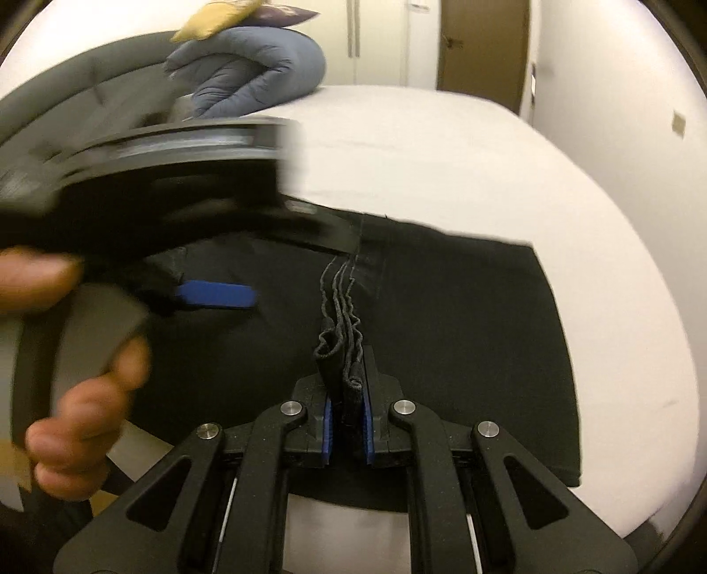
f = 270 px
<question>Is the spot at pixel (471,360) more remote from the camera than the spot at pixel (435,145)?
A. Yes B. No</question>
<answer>B.</answer>
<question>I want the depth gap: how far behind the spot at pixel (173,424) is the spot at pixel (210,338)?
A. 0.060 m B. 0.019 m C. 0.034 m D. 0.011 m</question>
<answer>C.</answer>
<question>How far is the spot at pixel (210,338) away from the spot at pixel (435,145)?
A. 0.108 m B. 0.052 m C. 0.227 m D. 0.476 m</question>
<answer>D.</answer>
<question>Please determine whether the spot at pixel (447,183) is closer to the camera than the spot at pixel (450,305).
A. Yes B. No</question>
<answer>B.</answer>
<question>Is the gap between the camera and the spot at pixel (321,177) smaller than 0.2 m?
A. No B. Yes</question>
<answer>A.</answer>
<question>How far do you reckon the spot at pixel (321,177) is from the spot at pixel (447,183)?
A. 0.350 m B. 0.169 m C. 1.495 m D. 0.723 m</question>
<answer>B.</answer>
